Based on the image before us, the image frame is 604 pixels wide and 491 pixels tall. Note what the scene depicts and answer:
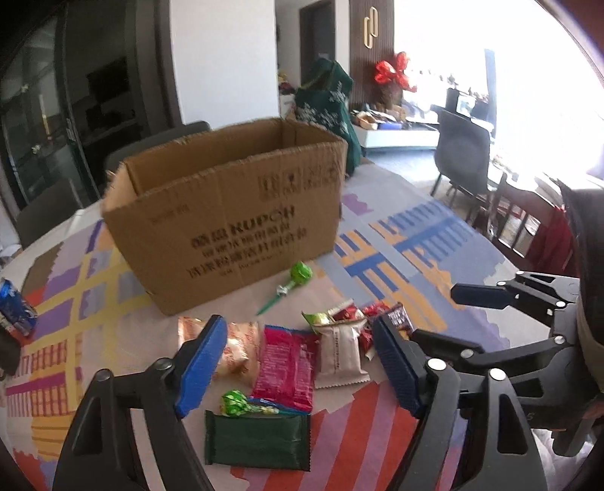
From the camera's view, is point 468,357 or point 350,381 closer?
point 468,357

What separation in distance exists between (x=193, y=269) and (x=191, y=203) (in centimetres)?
7.2

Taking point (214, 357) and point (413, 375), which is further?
point (214, 357)

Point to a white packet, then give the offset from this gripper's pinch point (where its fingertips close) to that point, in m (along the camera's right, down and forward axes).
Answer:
(338, 354), offset (0.033, 0.047, 0.051)

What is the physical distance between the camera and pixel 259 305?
0.822 feet

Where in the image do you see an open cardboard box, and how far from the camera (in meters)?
(230,223), 0.198 meters

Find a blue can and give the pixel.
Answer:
(13, 308)

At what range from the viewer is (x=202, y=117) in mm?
1087

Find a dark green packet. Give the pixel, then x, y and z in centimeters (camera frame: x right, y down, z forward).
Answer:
[256, 439], at (-3.4, 14.8, 14.4)

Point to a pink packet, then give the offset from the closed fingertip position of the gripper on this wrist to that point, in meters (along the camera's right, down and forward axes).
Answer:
(286,362), offset (-0.011, 0.058, 0.059)

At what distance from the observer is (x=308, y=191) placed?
21.6 centimetres

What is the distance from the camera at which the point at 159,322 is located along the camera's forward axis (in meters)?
0.230

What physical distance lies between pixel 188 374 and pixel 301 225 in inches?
7.65

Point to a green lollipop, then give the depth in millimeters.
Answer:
(300, 274), 255 millimeters

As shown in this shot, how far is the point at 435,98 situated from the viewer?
243.0 centimetres

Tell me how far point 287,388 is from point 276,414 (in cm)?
2.6

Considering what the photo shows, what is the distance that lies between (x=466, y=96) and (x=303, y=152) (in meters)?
3.960

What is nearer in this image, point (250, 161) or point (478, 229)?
point (250, 161)

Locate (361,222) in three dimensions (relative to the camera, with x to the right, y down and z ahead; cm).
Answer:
(9.8, -5.5, 35.5)

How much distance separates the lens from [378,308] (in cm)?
22.9

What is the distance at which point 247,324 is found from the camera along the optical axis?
22.1 cm

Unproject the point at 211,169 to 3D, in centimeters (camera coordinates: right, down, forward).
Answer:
(-6.7, -6.6, 15.9)

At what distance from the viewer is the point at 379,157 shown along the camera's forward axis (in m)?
2.383
